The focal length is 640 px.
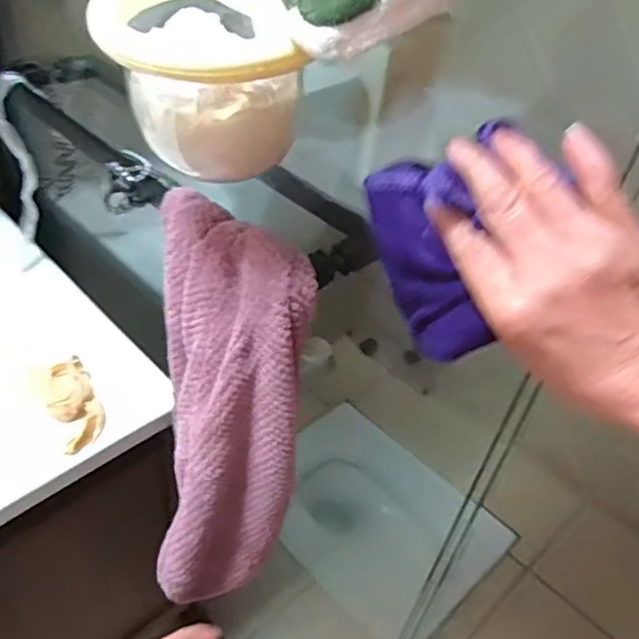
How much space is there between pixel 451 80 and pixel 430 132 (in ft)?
0.397

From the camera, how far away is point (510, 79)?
51.44 inches

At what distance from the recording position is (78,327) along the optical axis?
125.1 cm

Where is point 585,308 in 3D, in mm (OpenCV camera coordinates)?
(121, -5, 294)

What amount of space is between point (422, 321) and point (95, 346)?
1.070 m

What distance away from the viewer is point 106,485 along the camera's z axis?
43.95 inches

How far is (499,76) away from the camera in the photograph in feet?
4.333

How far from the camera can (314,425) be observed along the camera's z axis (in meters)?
1.731

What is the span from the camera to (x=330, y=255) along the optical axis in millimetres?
487

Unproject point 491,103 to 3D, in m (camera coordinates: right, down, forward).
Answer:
(0.359, -0.452, 1.358)

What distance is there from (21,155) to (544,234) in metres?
0.621

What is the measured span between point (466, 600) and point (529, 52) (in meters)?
1.130

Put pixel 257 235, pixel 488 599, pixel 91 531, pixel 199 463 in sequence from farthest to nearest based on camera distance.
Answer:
pixel 488 599 → pixel 91 531 → pixel 199 463 → pixel 257 235

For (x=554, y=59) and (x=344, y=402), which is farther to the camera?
(x=344, y=402)

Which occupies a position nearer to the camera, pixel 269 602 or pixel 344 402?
pixel 269 602

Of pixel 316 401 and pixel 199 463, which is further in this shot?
pixel 316 401

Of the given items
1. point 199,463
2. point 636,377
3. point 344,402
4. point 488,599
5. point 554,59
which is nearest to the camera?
point 636,377

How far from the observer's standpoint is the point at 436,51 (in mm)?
1361

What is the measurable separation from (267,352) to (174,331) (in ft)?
0.337

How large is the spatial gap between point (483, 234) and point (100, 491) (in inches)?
38.66

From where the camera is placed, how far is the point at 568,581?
1400 millimetres

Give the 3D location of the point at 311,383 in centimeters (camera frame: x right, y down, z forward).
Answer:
(-2.4, 18.5, 181.7)

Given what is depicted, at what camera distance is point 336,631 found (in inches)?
57.84
